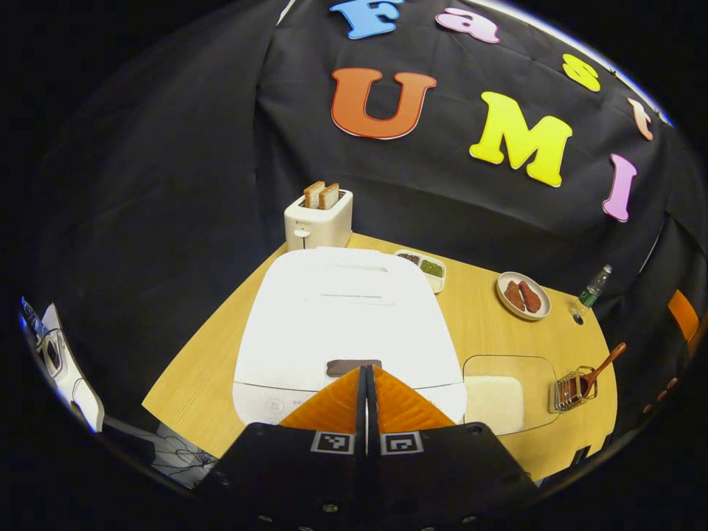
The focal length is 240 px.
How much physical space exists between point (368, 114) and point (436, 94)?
217 millimetres

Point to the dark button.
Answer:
[352,366]

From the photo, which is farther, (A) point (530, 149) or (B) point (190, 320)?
(B) point (190, 320)

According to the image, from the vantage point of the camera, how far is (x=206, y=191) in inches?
22.50

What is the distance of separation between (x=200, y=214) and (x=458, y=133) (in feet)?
2.64

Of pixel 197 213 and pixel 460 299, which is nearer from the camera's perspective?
pixel 460 299

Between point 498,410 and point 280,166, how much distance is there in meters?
0.93

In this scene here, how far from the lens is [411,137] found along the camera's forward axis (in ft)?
1.87

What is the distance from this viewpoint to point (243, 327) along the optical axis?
0.39 m

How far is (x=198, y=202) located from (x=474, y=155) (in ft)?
2.70

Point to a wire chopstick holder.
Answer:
(573, 389)

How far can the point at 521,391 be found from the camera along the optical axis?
0.29m

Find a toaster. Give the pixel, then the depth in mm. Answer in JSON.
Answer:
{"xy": [318, 220], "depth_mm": 453}

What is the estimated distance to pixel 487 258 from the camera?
2.374ft

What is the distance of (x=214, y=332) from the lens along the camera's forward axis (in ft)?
1.18

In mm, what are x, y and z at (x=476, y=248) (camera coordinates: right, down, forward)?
(409, -67, 708)

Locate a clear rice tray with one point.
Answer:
(504,394)

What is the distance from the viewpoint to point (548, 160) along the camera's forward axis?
0.47 meters

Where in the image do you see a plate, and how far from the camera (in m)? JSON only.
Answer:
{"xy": [523, 296], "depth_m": 0.496}

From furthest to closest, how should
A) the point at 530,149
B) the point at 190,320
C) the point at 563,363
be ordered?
the point at 190,320, the point at 530,149, the point at 563,363

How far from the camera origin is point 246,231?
779 mm

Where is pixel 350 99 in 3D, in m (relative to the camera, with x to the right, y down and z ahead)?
(-0.024, -0.553, 0.529)

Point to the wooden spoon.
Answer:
[603, 366]
